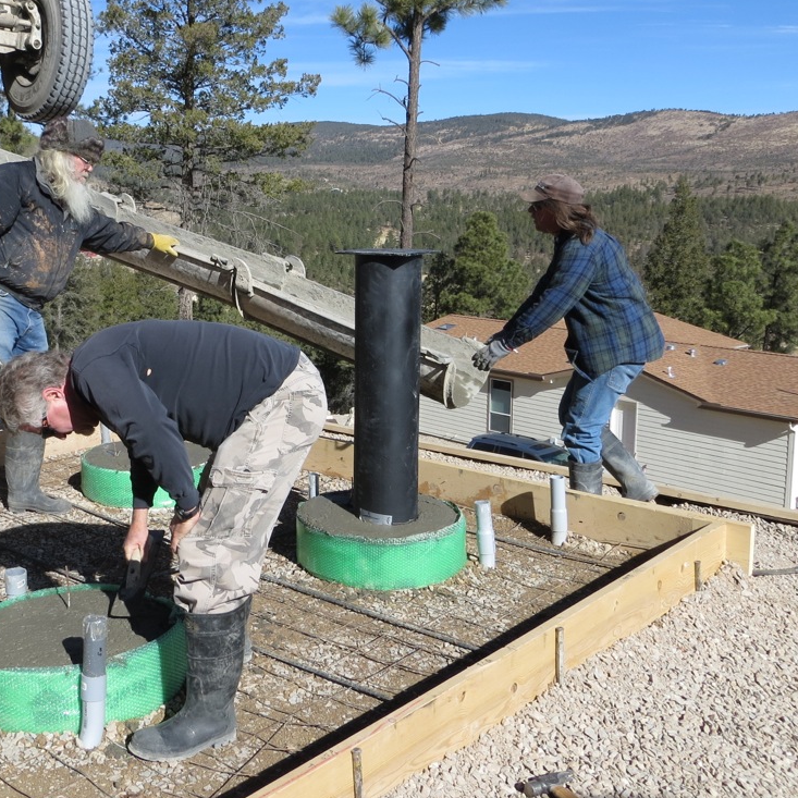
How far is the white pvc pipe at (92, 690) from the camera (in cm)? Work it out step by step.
Edge pixels: (94, 614), (92, 749)
Real size ≈ 38.8 cm
Apparent size = √((94 − 92)² + (749 − 614)²) = 135 px
Focal length ≈ 950 px
Depth = focal length × real size / apparent size = 950 × 38.8 / 135 = 273.0 cm
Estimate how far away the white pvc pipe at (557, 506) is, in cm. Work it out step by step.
Edge pixels: (557, 474), (560, 547)
Real size ≈ 34.9 cm
Apparent size = √((560 − 557)² + (547 − 474)²) = 73 px
Depth = focal length × real size / apparent size = 950 × 34.9 / 73 = 454.2 cm
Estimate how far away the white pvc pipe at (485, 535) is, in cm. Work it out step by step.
Edge pixels: (484, 499), (487, 570)
Real size ≈ 31.8 cm
Apparent size = √((487 − 484)² + (570 − 499)²) = 71 px
Depth = focal length × real size / apparent size = 950 × 31.8 / 71 = 425.5 cm
